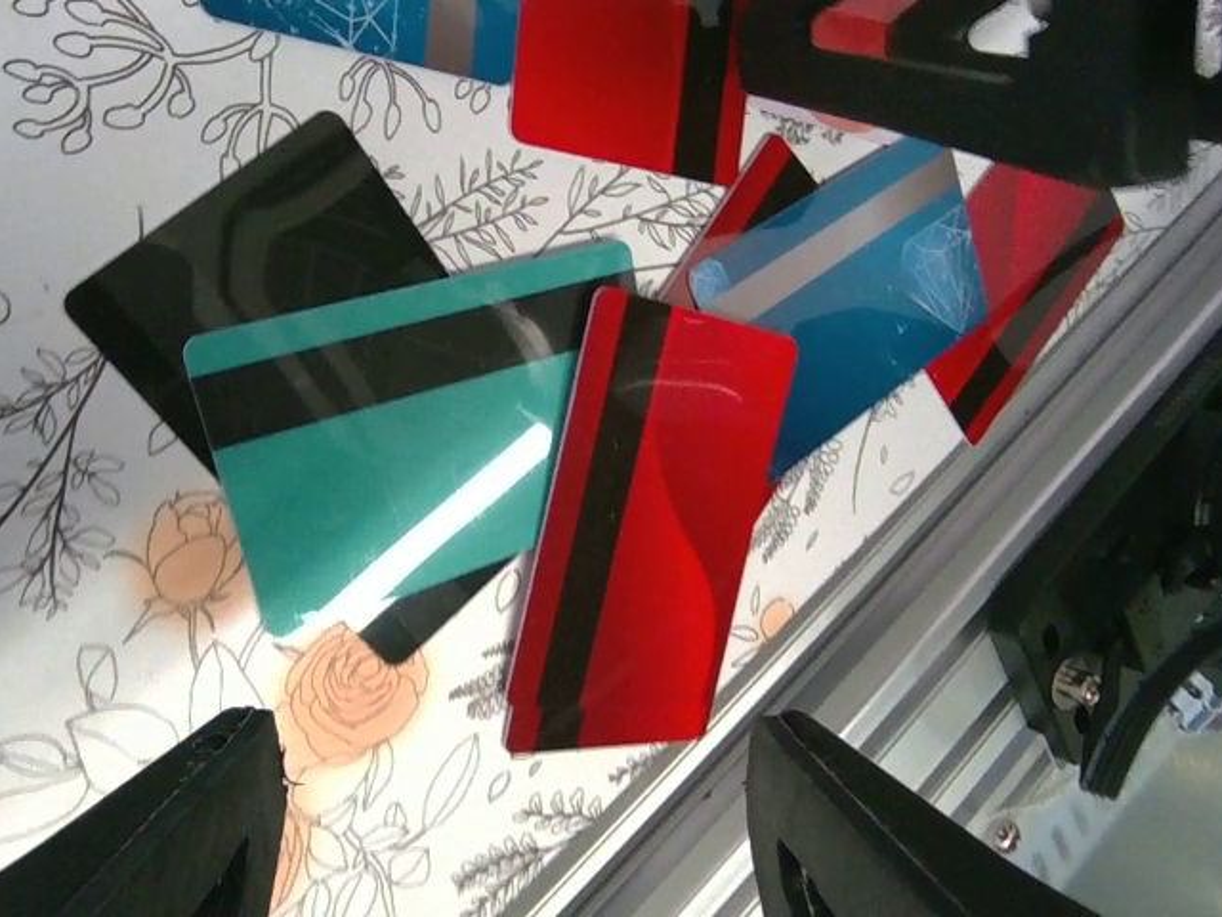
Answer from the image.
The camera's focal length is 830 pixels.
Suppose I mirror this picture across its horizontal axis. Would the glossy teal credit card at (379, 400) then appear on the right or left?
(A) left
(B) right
(A)
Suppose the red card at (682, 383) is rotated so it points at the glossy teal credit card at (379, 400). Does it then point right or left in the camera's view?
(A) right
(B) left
(B)
